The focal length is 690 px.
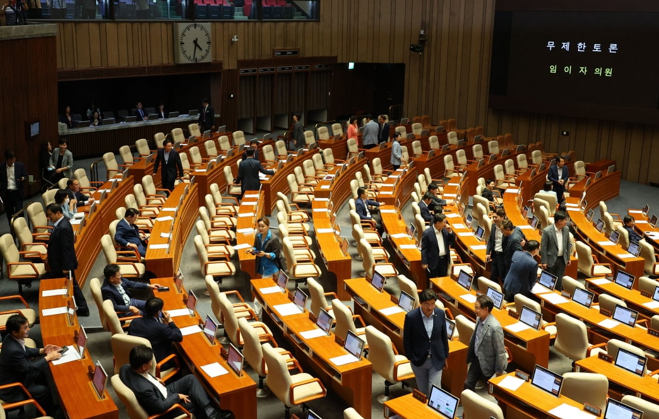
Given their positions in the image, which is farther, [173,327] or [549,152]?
[549,152]

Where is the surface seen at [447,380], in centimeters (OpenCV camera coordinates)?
(125, 180, 731)

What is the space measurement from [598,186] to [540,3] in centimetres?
580

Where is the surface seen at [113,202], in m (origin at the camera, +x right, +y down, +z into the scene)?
(-3.58, -0.11, 11.54)

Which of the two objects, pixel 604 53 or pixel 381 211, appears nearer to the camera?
pixel 381 211

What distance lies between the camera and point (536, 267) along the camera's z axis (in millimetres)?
8559

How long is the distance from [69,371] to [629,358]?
17.1 feet

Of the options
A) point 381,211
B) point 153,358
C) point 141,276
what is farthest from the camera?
point 381,211

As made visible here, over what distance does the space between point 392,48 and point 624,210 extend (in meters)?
9.69

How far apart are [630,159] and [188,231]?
42.1 ft

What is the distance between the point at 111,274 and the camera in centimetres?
733

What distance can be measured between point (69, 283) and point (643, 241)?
29.0ft

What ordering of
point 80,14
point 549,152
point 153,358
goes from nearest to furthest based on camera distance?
point 153,358 → point 80,14 → point 549,152

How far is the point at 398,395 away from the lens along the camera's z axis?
725 cm

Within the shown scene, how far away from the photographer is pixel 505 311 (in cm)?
816

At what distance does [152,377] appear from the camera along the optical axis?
5896 millimetres

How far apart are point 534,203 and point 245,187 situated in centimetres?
570

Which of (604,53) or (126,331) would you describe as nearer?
(126,331)

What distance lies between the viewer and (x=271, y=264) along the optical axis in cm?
937

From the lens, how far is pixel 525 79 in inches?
774

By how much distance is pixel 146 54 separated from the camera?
18.0 m

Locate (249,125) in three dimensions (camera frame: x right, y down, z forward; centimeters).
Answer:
(-253, -265, 2189)

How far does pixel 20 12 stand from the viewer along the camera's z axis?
13.5 metres
